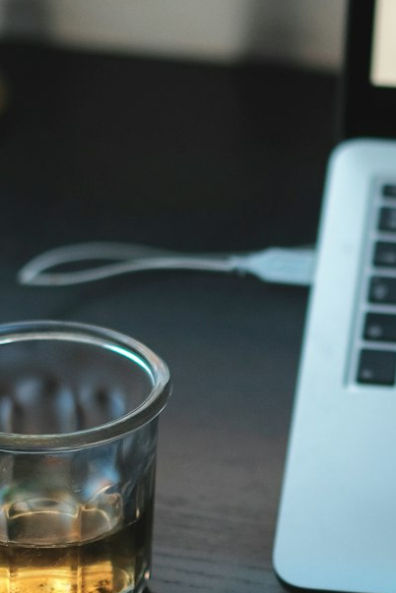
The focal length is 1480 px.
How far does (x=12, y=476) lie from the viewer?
1.86ft

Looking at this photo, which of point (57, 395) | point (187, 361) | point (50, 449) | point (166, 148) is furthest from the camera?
point (166, 148)

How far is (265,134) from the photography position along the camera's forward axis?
997 millimetres

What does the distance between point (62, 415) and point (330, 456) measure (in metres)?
0.12

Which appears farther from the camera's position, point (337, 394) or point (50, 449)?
point (337, 394)

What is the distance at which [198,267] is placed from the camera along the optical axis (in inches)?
32.6

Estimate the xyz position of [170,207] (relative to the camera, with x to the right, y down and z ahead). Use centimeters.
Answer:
(-2, -5, 90)

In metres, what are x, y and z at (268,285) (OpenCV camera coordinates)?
(0.04, -0.01, 0.82)

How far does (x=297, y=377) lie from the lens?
721 millimetres

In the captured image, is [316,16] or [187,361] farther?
[316,16]

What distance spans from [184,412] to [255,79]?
0.42 metres

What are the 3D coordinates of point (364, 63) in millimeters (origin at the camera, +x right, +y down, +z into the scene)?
(86, -120, 751)

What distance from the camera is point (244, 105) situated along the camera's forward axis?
1039mm

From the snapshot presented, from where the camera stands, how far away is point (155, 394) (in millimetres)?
558

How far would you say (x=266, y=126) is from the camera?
1007mm

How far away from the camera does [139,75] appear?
108 cm

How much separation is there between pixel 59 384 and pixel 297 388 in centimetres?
12

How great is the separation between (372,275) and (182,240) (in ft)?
0.66

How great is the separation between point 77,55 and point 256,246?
310mm

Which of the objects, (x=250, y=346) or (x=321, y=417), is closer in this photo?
(x=321, y=417)

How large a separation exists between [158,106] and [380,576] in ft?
1.73

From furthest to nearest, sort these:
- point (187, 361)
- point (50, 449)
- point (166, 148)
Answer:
point (166, 148) → point (187, 361) → point (50, 449)

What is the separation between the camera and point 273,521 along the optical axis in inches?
25.3
